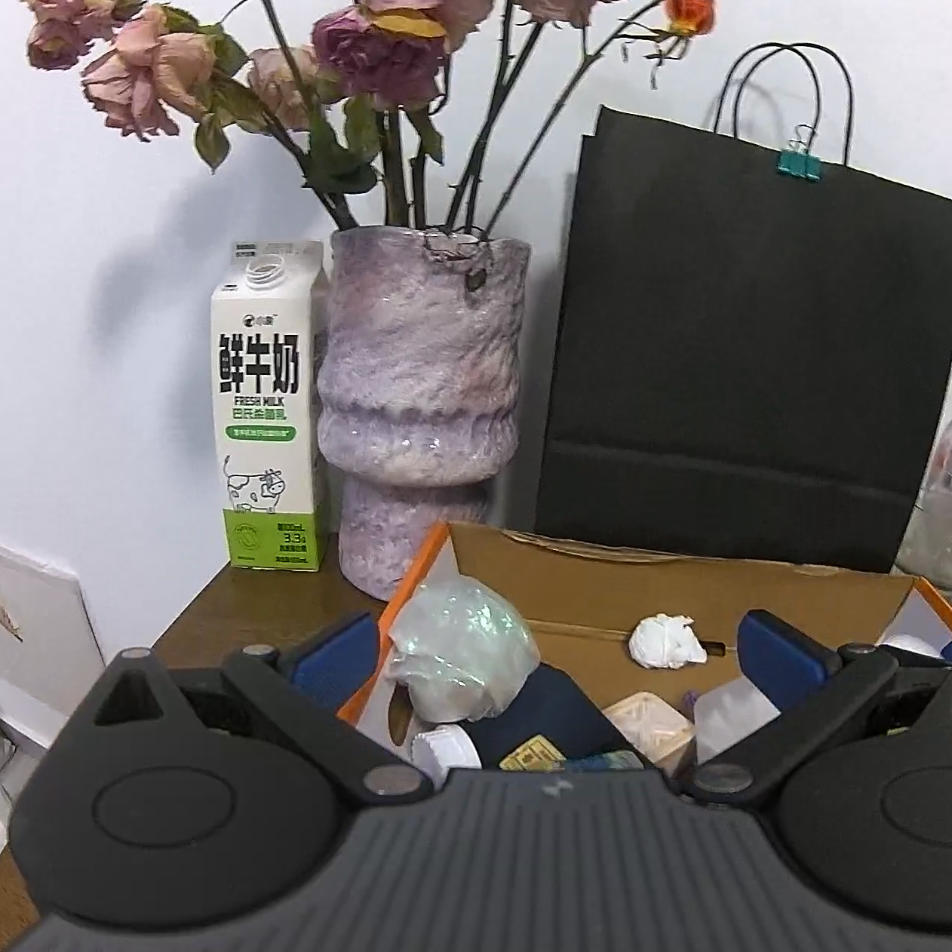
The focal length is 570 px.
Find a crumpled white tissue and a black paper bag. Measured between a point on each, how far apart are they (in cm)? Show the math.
Crumpled white tissue: at (667, 640), depth ≈ 33.1 cm
Black paper bag: at (754, 349), depth ≈ 31.5 cm
Offset across the image ≈ 18.3 cm
Depth offset = 33.1 − 31.5 = 1.6 cm
Total distance = √(offset across the image² + depth offset²) = √(18.3² + 1.6²) = 18.4 cm
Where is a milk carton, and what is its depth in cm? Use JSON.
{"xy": [267, 409], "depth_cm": 33.6}
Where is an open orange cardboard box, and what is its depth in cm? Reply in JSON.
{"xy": [664, 573], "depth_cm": 34.3}
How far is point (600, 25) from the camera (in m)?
0.328
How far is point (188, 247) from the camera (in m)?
0.390
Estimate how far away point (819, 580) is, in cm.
33.8
